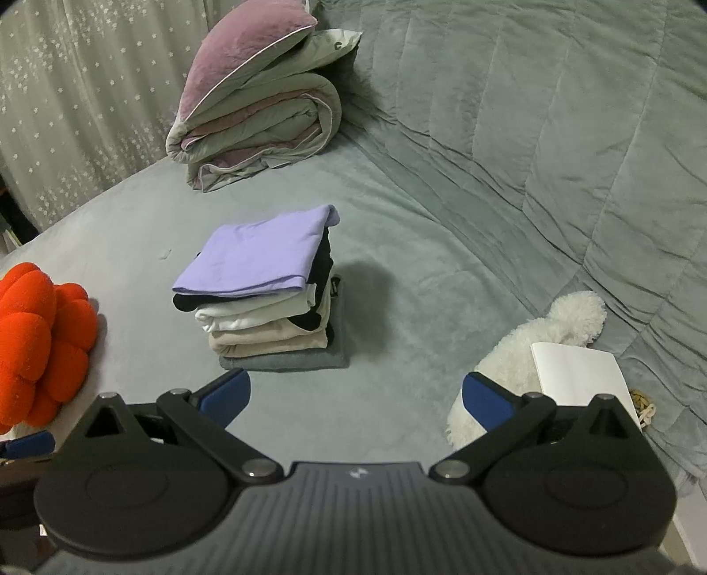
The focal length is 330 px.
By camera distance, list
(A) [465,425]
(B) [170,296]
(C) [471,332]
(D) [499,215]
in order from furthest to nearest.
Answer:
(B) [170,296], (D) [499,215], (C) [471,332], (A) [465,425]

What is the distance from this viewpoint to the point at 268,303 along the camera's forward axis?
0.38 meters

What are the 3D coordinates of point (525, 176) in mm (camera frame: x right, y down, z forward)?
(260, -183, 440)

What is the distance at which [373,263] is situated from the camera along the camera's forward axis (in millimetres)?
548

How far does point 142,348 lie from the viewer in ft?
1.64

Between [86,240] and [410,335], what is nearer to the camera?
[410,335]

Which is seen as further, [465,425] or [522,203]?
[522,203]

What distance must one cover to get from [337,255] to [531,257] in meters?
0.32

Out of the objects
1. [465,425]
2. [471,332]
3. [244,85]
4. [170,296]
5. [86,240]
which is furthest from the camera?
[86,240]

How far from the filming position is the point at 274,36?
1.689 feet

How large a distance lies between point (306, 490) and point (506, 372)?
0.35 metres

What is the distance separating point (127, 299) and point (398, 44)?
830 mm

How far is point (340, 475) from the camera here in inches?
2.17

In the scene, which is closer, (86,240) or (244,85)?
(244,85)

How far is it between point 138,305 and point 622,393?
2.715ft

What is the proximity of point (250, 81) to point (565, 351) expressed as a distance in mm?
839

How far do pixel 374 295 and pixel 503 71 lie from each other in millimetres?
426

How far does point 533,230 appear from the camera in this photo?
17.96 inches

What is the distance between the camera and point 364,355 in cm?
44.6

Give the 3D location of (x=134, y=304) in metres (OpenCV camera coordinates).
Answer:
(-0.465, 0.021, 0.576)

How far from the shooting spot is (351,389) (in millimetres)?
417

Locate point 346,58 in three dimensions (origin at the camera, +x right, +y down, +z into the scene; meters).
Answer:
(-0.031, -0.672, 0.765)

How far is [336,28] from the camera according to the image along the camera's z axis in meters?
0.79
